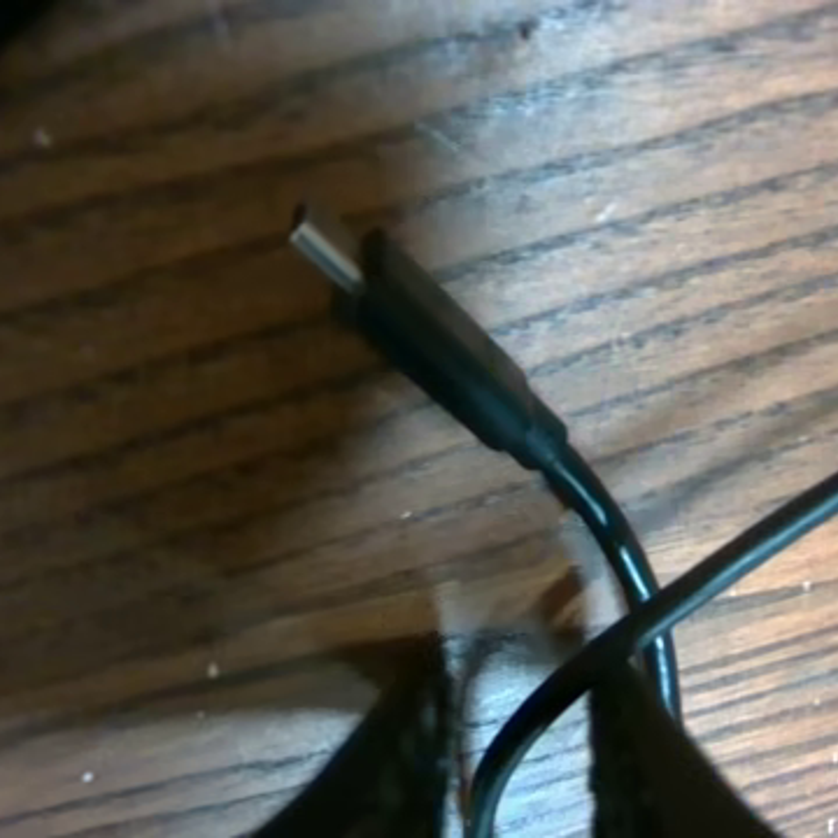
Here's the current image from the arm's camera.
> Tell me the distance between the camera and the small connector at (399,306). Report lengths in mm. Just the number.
72
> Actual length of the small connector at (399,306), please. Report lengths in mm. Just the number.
37
